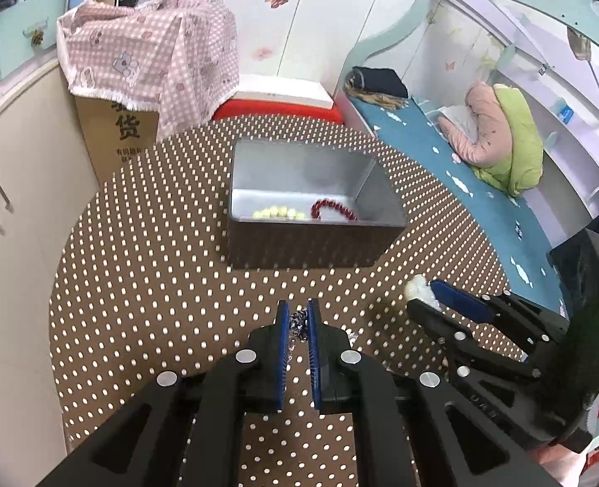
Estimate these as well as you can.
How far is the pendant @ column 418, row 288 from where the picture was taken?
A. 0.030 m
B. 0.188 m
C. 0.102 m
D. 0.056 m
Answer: B.
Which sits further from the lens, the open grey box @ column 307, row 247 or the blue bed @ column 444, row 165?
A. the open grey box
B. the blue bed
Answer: B.
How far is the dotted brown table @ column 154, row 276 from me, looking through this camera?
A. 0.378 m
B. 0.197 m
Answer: B.
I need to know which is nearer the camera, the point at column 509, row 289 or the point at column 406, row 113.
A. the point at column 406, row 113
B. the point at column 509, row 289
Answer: B.
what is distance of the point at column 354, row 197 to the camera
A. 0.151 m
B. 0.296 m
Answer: B.
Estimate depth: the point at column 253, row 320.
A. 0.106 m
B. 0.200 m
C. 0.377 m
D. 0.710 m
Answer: B.
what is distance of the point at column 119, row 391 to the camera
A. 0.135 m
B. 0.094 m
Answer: A.
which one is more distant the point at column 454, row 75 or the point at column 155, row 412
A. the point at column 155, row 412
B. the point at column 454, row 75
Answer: B.
